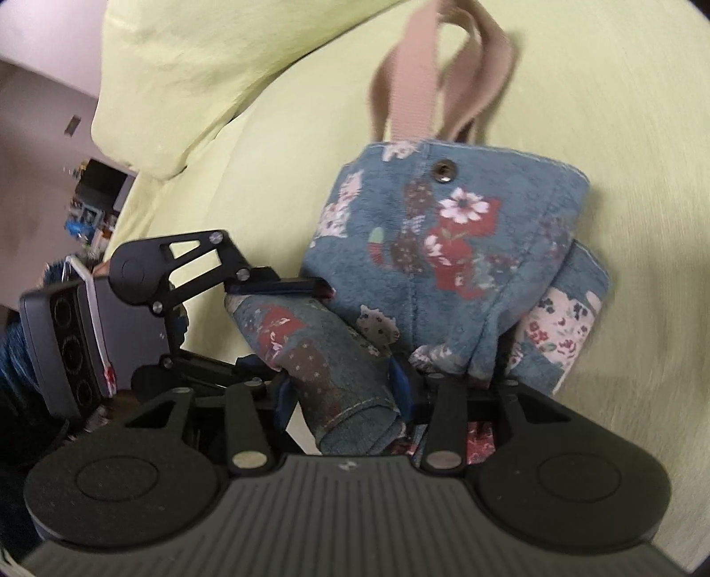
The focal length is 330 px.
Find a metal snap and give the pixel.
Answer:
(442,171)

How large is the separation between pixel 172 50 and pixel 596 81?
66.5 cm

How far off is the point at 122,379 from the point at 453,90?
0.284m

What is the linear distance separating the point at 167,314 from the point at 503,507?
19.9 cm

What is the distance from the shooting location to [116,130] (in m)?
0.754

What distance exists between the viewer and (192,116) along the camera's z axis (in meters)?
0.639

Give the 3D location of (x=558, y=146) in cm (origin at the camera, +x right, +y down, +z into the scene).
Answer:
(10.4, -7.5, 13.4)

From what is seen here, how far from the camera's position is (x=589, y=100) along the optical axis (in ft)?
0.396

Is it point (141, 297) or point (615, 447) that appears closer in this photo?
point (615, 447)

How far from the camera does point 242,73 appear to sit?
1.586 feet

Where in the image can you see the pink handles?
(449, 84)

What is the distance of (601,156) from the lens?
115 mm

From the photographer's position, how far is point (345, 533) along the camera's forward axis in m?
0.039

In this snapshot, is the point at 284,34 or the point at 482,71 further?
the point at 284,34

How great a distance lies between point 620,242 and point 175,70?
749mm

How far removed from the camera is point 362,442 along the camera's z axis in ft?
0.364

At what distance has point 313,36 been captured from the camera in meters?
0.381

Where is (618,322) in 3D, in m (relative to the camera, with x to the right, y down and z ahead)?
(0.105, 0.012, 0.101)

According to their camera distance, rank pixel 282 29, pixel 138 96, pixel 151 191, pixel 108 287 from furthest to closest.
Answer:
pixel 151 191, pixel 138 96, pixel 282 29, pixel 108 287
